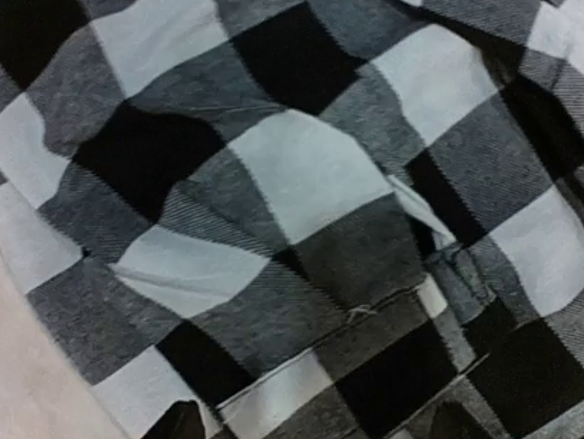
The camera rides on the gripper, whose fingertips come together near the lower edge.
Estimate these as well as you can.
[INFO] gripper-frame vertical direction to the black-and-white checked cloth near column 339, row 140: up
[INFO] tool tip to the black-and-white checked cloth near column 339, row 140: 8 centimeters
